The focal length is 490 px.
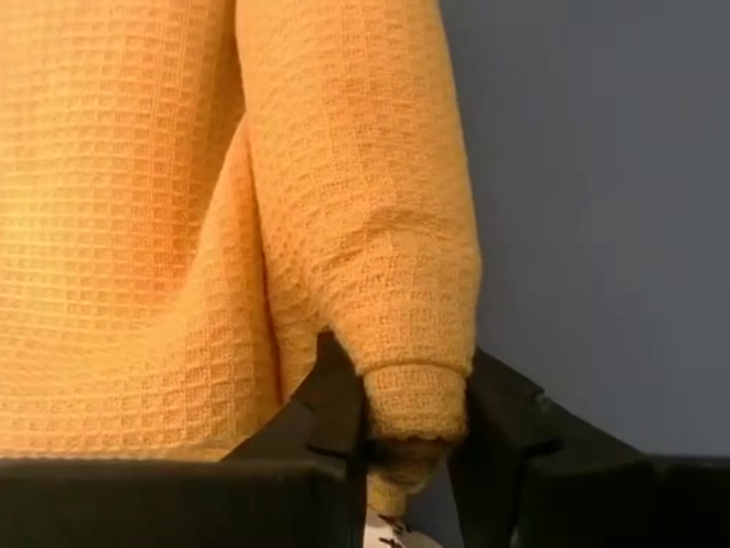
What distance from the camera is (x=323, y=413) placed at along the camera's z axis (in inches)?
2.75

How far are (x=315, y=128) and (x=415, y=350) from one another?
47 millimetres

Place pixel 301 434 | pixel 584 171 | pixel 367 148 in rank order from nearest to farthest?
pixel 301 434 < pixel 367 148 < pixel 584 171

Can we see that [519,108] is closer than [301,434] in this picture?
No

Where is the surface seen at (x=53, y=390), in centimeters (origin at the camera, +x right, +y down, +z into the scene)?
(-6.3, 2.4, 9.7)

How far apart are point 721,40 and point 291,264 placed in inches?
4.74

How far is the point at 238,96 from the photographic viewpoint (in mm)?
117

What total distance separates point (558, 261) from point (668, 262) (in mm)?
26

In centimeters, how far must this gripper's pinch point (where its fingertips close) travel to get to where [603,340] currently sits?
4.8

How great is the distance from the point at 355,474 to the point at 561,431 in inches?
1.09

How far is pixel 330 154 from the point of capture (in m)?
0.09

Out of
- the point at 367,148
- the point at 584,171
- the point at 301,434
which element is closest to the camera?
the point at 301,434

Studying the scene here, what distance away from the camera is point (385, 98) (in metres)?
0.10

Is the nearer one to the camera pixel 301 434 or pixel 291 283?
pixel 301 434

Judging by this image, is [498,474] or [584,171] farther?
[584,171]

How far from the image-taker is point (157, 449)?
0.307 feet

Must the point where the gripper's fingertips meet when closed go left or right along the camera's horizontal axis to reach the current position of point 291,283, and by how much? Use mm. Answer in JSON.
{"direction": "left", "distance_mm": 22}

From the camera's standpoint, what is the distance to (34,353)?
0.10m

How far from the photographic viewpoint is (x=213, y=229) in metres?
0.10

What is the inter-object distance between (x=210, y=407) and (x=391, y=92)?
7.0cm

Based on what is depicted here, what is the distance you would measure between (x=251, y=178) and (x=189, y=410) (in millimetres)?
49

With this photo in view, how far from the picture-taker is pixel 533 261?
0.383 feet

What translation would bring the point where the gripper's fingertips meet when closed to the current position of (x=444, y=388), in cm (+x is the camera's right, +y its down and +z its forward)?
(0.6, -0.2, -3.0)

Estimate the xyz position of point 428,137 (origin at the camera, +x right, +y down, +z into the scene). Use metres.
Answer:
(0.012, -0.026, 0.096)

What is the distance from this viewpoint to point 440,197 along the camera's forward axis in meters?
0.10

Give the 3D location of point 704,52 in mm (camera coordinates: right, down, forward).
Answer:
(84, -55, 124)
